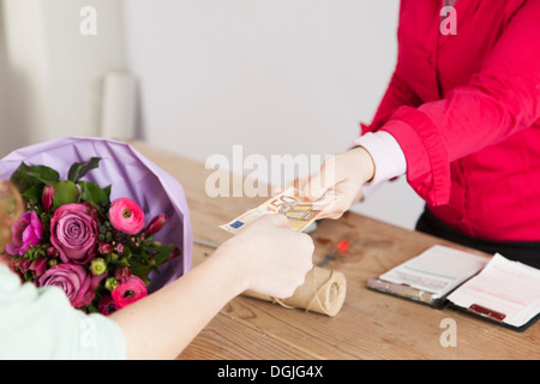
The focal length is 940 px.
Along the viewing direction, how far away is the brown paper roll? 1.31 m
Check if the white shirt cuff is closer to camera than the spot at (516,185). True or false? true
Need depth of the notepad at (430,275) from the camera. 1.41 m
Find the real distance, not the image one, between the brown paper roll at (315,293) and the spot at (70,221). 0.35 m
